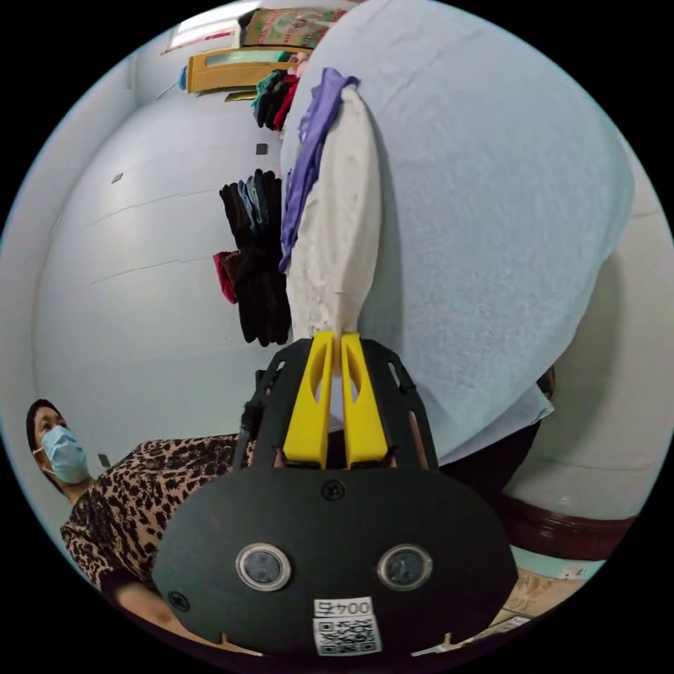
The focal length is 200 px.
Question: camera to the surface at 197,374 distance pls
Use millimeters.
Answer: The camera is separated from the surface at 197,374 by 1239 millimeters.

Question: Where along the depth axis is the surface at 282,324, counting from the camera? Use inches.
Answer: From the viewpoint of this photo, the surface at 282,324 is 42.2 inches away.

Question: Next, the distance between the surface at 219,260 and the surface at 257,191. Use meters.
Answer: The Euclidean distance from the surface at 219,260 to the surface at 257,191 measures 0.468 meters.

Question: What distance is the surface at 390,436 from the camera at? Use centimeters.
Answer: Looking through the camera, the surface at 390,436 is about 6.4 centimeters away.

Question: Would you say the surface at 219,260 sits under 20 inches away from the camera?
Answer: No.

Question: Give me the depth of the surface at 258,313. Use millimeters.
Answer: From the viewpoint of this photo, the surface at 258,313 is 1042 millimeters away.

